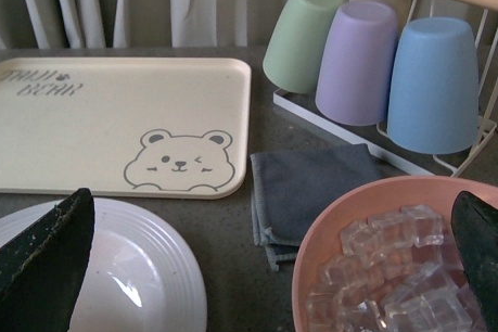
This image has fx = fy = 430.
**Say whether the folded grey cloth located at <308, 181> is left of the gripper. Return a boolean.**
False

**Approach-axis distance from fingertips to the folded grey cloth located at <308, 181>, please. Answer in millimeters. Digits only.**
245

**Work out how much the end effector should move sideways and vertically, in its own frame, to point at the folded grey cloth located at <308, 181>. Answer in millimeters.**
right 59 and down 199

